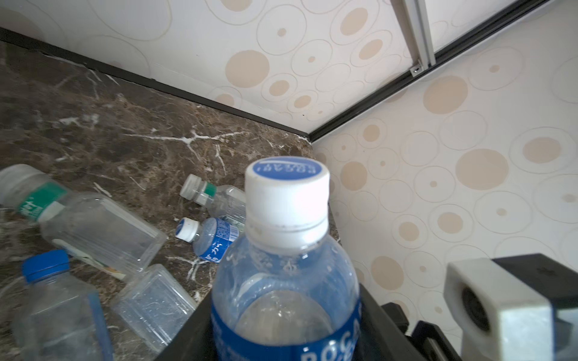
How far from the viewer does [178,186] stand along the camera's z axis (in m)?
0.359

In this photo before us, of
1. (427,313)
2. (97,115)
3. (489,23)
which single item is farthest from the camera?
(427,313)

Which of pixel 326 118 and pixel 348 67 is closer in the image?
pixel 348 67

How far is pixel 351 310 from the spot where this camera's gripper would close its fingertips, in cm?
3.6

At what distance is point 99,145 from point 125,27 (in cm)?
18.6

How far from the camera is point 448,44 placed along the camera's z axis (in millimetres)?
570

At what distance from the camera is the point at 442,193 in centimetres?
59.9

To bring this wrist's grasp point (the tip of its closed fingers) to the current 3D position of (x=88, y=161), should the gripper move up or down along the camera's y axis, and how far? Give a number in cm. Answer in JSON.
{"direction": "up", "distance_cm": 7.6}

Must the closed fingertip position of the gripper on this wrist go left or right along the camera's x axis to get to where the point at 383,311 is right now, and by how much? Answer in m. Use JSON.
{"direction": "right", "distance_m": 0.034}

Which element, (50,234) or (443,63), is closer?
(50,234)

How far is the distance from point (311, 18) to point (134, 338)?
56.3 cm

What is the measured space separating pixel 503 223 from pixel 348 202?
41.4 centimetres

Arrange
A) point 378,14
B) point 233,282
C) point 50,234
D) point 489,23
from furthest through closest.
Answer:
1. point 489,23
2. point 378,14
3. point 50,234
4. point 233,282

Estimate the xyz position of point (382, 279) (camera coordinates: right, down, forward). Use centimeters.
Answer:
(33.3, 32.3, 70.5)

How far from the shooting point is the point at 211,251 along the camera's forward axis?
31.2cm

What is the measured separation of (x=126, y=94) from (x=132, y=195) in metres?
0.172

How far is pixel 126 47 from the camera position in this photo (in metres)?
0.351

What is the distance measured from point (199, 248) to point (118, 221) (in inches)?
4.44

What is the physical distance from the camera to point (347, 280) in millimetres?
73

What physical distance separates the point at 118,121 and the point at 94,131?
3.6 cm

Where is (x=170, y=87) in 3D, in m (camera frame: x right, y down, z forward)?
(-0.250, -0.189, 0.436)

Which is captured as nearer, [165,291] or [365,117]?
[165,291]

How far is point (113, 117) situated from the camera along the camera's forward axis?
321mm

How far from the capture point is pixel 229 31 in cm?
38.0

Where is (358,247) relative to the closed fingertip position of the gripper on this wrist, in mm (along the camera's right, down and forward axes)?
(268, 183, 661)

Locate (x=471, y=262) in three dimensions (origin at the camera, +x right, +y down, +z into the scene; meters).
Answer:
(0.102, 0.042, 0.111)

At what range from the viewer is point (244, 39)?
403 millimetres
